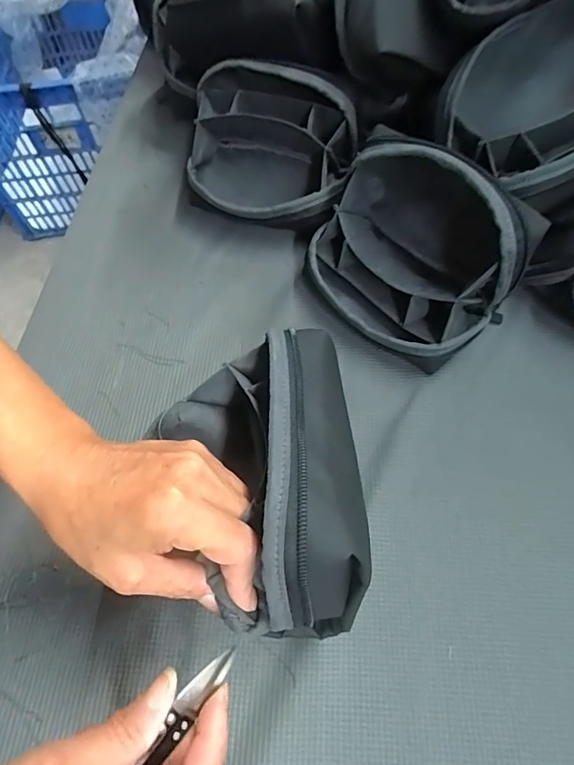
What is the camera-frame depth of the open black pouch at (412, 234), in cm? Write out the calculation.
Edge pixels: (468, 161), (367, 339)
Real size parallel to the image plane ≈ 16.5 cm
Size in the image = √((468 − 367)² + (339 − 161)²) = 205 px
Focal length ≈ 430 px
Distance = focal length × real size / size in the image = 430 × 16.5 / 205 = 34.6 cm
